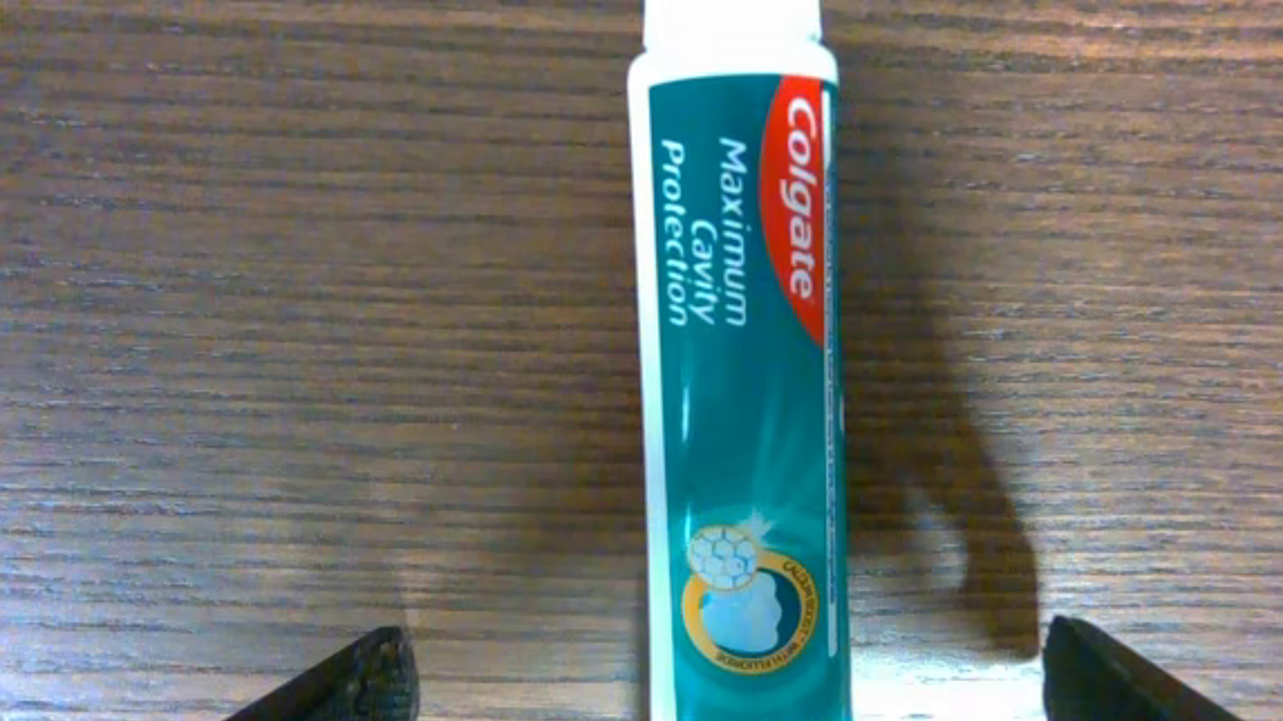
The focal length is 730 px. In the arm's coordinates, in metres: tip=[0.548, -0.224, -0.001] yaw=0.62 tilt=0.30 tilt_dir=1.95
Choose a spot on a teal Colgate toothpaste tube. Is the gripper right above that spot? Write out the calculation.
Teal Colgate toothpaste tube: pixel (733, 70)
Spot straight below the gripper: (708, 667)
Error right in the picture ≈ 0.001 m
Error up in the picture ≈ 0.069 m
Picture right, in the arm's axes = (cos(yaw), sin(yaw)) = (cos(0.62), sin(0.62)) = (0.814, 0.581)
Picture up, in the arm's axes = (-sin(yaw), cos(yaw)) = (-0.581, 0.814)
Move = error right × picture right + error up × picture up = 0.001 × (0.814, 0.581) + 0.069 × (-0.581, 0.814) = (-0.039, 0.057) m
New position = tip + move = (0.548, -0.224) + (-0.039, 0.057) = (0.509, -0.167) m
Length of the move = √((-0.039)² + 0.057²) = 0.069 m
Lined up (within 0.02 m)? 0.069 ≥ 0.02, so no
